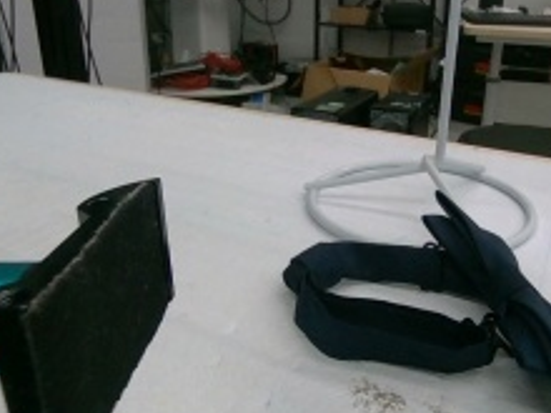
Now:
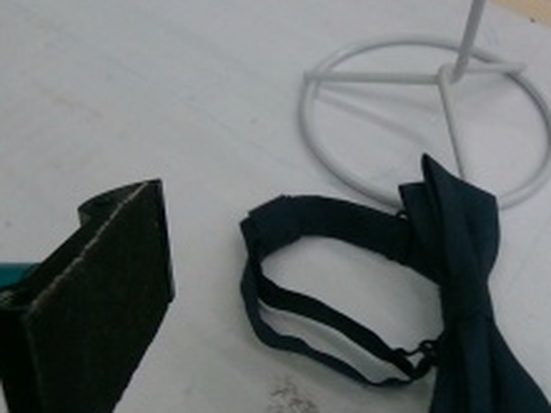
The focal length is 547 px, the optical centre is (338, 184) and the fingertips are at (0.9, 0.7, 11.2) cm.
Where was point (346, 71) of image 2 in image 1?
[341, 178]
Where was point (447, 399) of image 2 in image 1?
[529, 342]
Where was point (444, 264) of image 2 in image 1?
[481, 265]
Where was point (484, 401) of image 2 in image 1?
out of view
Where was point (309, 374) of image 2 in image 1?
[384, 374]
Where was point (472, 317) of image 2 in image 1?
[523, 288]
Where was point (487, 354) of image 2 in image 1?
[548, 311]
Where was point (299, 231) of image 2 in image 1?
[341, 269]
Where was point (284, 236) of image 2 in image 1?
[329, 272]
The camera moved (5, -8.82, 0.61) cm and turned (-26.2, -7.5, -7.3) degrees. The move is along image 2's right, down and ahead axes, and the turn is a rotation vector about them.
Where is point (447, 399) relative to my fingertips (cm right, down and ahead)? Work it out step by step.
Match in image 1: (529, 342)
Lens distortion: small
Without the rotation = (529, 342) rotated by (26.2, 7.5, 7.3) degrees = (600, 117)
Shift in y = 117 - 399 = -282 px
Pixels from centre = 117 - 184 = -67 px
Depth = (focal length * move down - pixels from centre * move ahead) / shift = (547 * (-8.82) - (-67) * 0.61) / (-282) = (-4824.54 - (-40.87)) / (-282) = -4783.67 / (-282) = 17.0 cm
Right of the camera = (x - centre x) * depth / focal length = (447 - 338) * 17.0 / 547 = 3.4 cm
Down from the camera = (y - centre y) * depth / focal length = (399 - 184) * 17.0 / 547 = 6.7 cm
From the fingertips = (right, down, depth) - fingertips = (3.4, 6.7, 17.0) - (0.9, 0.7, 11.2) = (2.5, 6.0, 5.8) cm
Between the fingers? no
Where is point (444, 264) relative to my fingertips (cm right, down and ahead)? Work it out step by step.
Match in image 1: (481, 265)
Lens distortion: small
Without the rotation = (481, 265) rotated by (26.2, 7.5, 7.3) degrees = (572, 31)
Shift in y = 31 - 264 = -233 px
Pixels from centre = 31 - 184 = -153 px
Depth = (focal length * move down - pixels from centre * move ahead) / shift = (547 * (-8.82) - (-153) * 0.61) / (-233) = (-4824.54 - (-93.33)) / (-233) = -4731.21 / (-233) = 20.3 cm
Right of the camera = (x - centre x) * depth / focal length = (444 - 338) * 20.3 / 547 = 3.9 cm
Down from the camera = (y - centre y) * depth / focal length = (264 - 184) * 20.3 / 547 = 3.0 cm
From the fingertips = (right, down, depth) - fingertips = (3.9, 3.0, 20.3) - (0.9, 0.7, 11.2) = (3.0, 2.3, 9.1) cm
Between the fingers? no
